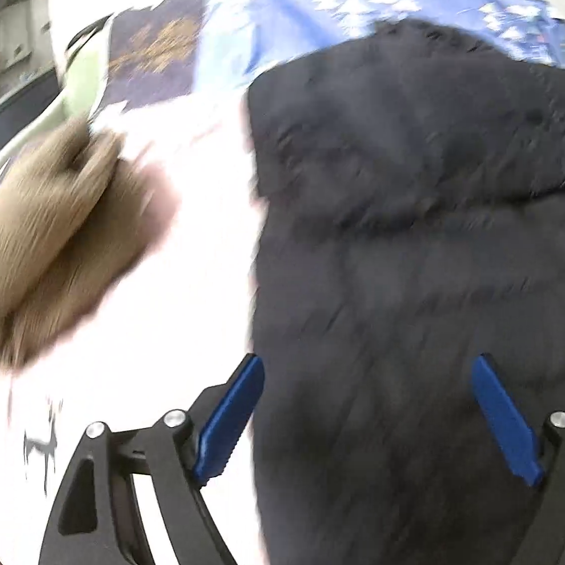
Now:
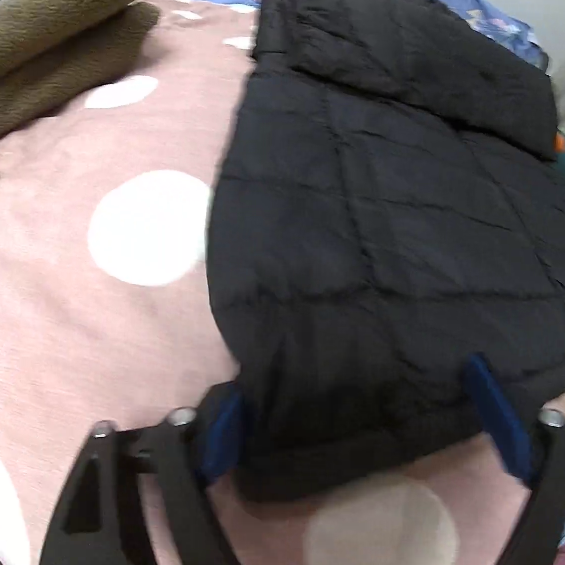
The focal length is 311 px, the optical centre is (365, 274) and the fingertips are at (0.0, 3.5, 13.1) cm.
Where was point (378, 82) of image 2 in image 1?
[404, 205]
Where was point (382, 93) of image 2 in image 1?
[414, 215]
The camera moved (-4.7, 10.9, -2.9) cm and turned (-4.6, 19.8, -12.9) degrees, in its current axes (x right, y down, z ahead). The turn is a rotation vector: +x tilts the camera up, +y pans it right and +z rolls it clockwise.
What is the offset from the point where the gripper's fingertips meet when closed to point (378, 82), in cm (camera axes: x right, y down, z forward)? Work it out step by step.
Match in image 1: (404, 205)
Lens distortion: too large to triangulate
Depth by eye ≈ 27.0 cm
Right of the camera ≈ 1.3 cm
Down from the camera ≈ -19.3 cm
Offset = (right, down, depth) - fingertips = (1.3, -19.3, 27.0) - (0.0, 3.5, 13.1) = (1.3, -22.8, 13.9) cm
Between the fingers? no
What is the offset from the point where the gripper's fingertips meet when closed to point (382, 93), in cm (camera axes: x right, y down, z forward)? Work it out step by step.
Match in image 1: (414, 215)
Lens distortion: too large to triangulate
Depth by eye ≈ 26.8 cm
Right of the camera ≈ 1.7 cm
Down from the camera ≈ -17.8 cm
Offset = (right, down, depth) - fingertips = (1.7, -17.8, 26.8) - (0.0, 3.5, 13.1) = (1.7, -21.3, 13.7) cm
Between the fingers? no
